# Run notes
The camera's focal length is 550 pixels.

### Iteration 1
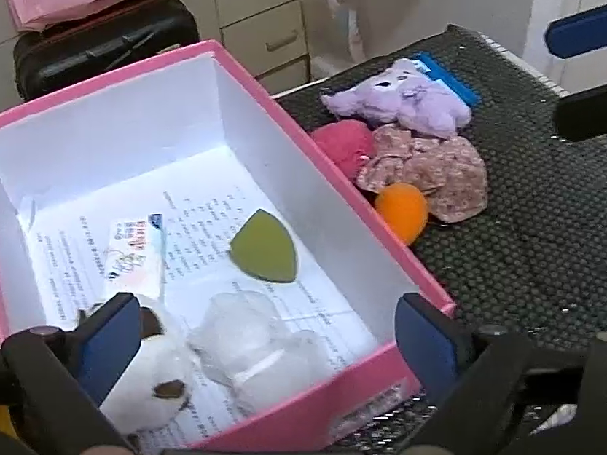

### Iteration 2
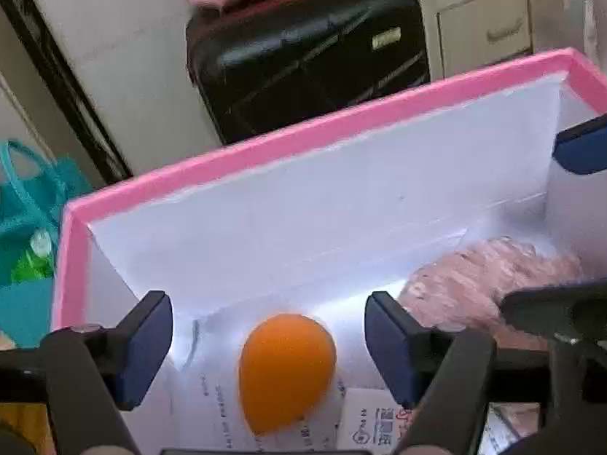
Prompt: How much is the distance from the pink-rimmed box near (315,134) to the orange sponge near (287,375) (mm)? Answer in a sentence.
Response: I get 104 mm.

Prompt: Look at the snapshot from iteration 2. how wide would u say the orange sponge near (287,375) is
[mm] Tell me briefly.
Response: Looks like 41 mm.

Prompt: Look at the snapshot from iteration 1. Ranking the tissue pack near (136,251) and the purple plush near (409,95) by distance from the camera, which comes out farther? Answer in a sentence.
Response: It's the purple plush.

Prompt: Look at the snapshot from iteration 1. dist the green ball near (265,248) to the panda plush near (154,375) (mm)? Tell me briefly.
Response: Roughly 135 mm.

